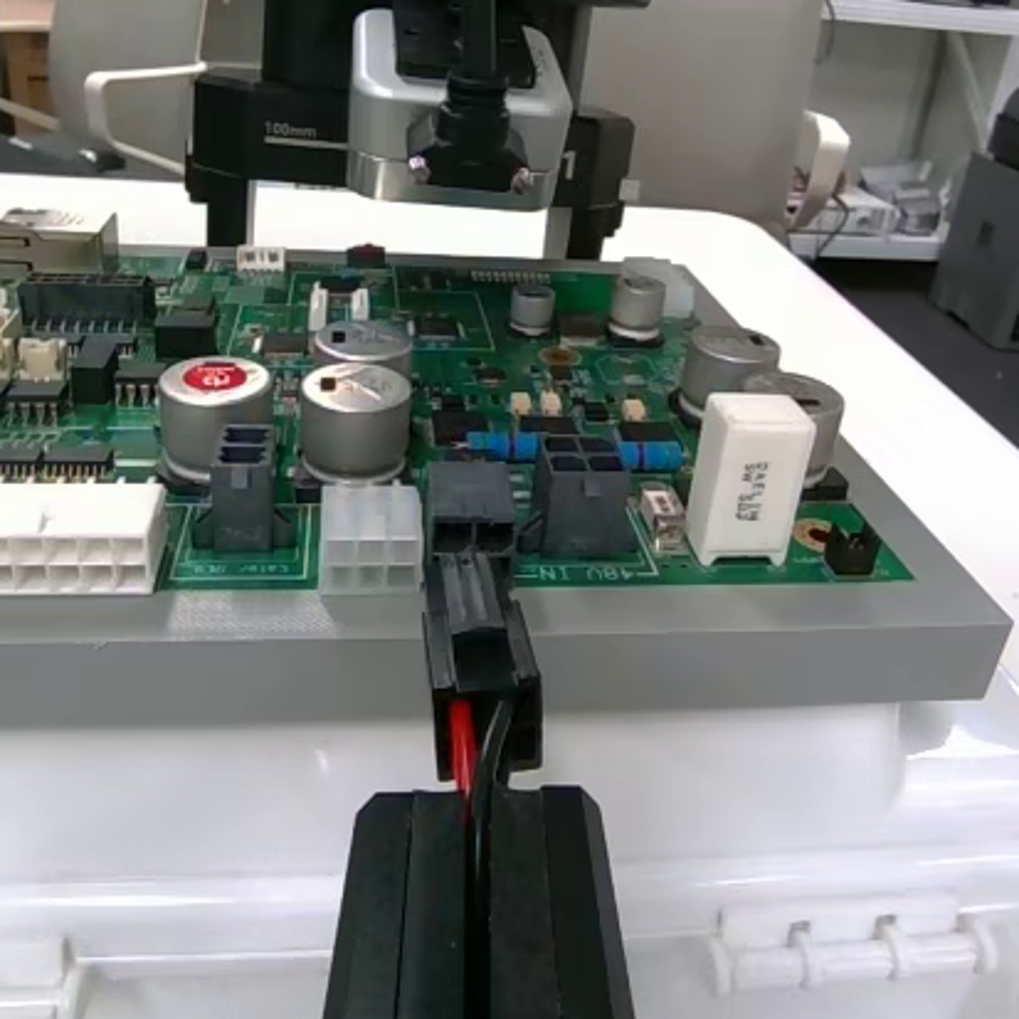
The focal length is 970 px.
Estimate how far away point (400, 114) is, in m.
0.18
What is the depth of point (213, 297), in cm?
22.9
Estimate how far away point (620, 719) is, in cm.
14.2
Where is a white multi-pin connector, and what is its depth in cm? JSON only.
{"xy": [43, 536], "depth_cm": 12.5}
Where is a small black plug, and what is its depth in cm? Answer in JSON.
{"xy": [482, 650], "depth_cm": 11.6}
